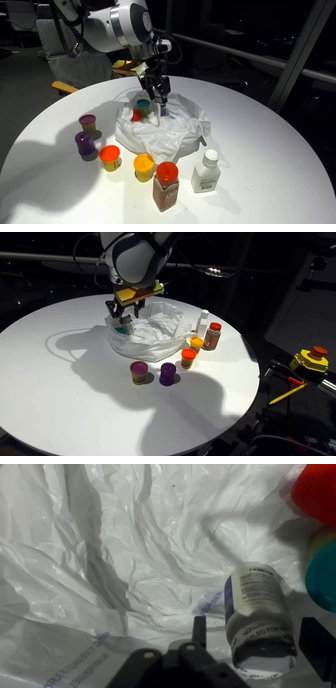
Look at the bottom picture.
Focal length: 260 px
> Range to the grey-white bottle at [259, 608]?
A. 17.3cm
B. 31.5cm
A
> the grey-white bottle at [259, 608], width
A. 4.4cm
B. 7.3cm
A
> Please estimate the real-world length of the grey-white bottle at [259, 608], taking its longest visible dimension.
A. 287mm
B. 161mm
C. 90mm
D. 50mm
C
